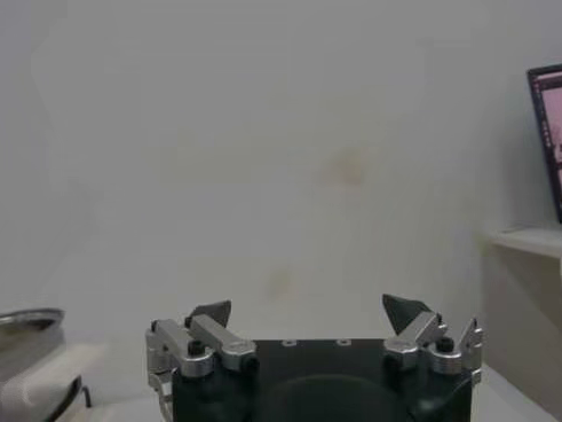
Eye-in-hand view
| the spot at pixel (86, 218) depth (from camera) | 65 cm. |
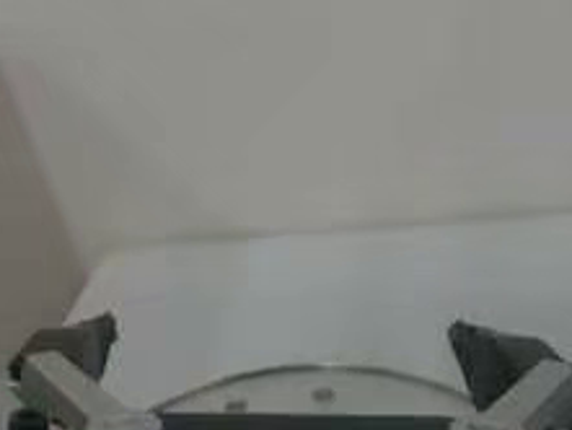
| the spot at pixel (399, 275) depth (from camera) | 67 cm. |
